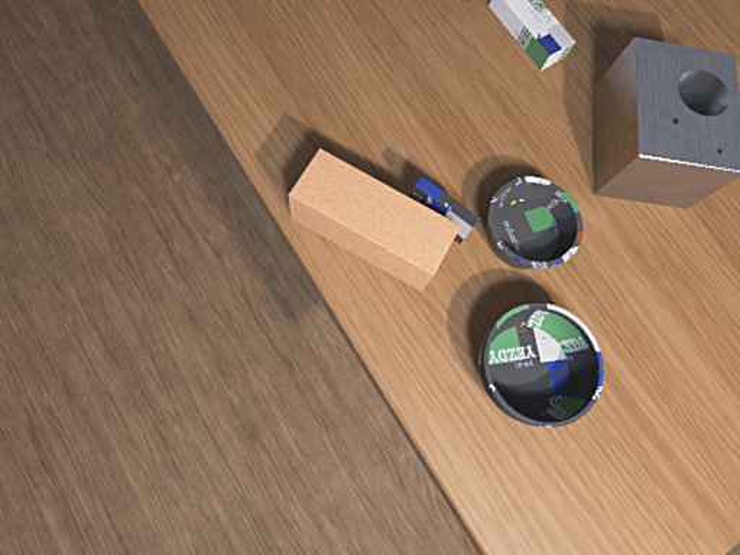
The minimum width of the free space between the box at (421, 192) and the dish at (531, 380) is 7 centimeters.
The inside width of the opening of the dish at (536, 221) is 7 centimeters.
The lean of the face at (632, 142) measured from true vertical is 2°.
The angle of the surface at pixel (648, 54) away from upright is 90°.
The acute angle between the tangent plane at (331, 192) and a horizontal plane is 0°.
